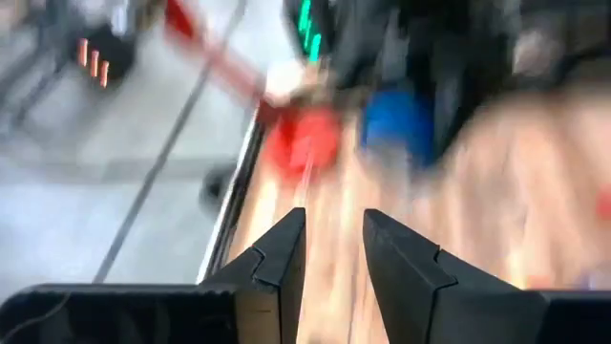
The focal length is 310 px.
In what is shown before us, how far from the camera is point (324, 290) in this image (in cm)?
44.1

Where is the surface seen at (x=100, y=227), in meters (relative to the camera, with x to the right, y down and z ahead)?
(-1.357, 0.346, 2.010)

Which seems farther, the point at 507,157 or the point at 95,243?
the point at 95,243

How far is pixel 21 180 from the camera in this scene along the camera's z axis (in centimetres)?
262.9

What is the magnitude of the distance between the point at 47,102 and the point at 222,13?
211.1cm

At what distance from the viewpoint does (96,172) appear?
7.852ft

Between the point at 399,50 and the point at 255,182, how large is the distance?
419 mm

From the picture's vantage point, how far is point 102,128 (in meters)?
2.76

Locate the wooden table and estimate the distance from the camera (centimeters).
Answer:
(496, 191), 45.2 centimeters

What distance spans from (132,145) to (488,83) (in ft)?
8.98

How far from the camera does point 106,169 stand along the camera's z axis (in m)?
2.38

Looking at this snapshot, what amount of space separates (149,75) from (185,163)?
153.7 cm

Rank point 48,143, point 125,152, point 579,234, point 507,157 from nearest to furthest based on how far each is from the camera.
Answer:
point 579,234
point 507,157
point 125,152
point 48,143

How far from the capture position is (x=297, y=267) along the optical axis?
8.0 centimetres

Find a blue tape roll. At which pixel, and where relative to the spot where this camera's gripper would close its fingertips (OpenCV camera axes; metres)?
(396, 122), offset (0.054, -0.057, 0.112)

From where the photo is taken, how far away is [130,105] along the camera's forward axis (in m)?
2.86

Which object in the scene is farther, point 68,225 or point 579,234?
point 68,225

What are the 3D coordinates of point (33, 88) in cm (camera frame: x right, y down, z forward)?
(-286.6, -90.8, 320.2)

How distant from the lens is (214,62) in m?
0.46
